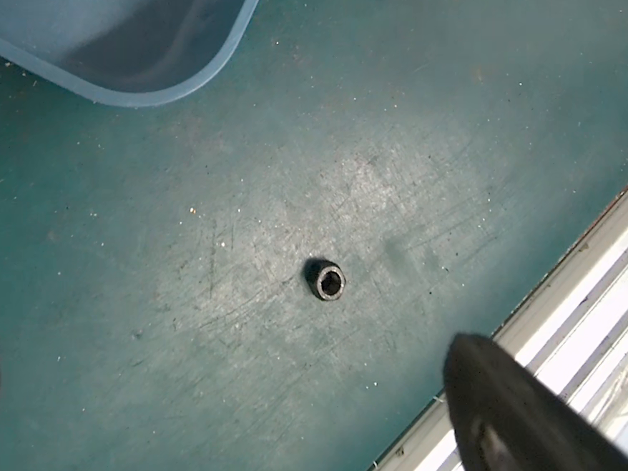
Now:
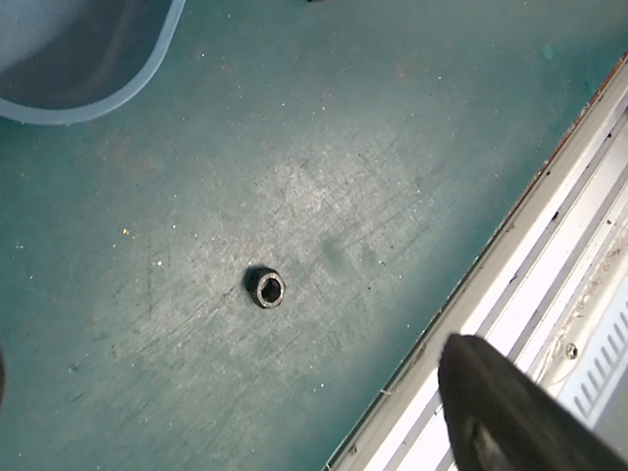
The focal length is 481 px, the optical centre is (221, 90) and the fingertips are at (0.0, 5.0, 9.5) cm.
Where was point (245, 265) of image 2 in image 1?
[306, 255]
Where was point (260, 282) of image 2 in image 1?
[320, 274]
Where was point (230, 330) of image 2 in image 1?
[287, 318]
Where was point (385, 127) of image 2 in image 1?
[459, 131]
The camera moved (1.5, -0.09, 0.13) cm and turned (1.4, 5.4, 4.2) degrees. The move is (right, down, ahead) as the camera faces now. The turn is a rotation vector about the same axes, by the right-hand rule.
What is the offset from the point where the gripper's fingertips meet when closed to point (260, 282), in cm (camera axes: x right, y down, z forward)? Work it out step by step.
Match in image 1: (320, 274)
Lens distortion: small
With the camera's turn undone = (320, 274) rotated by (-1.4, -5.4, -4.2) degrees = (288, 278)
Disparity in x = 288 - 260 = 28 px
Pixels from centre = 288 - 221 = 67 px
Depth = (focal length × move right - pixels from centre × move ahead) / disparity = (481 × 1.5 - 67 × 0.13) / 28 = (721.5 - 8.71) / 28 = 712.79 / 28 = 25.5 cm
Right of the camera ≈ 2.1 cm
Down from the camera ≈ 9.6 cm
From the fingertips = (right, down, depth) - fingertips = (2.1, 9.6, 25.5) - (0.0, 5.0, 9.5) = (2.1, 4.6, 16.0) cm
Between the fingers? no
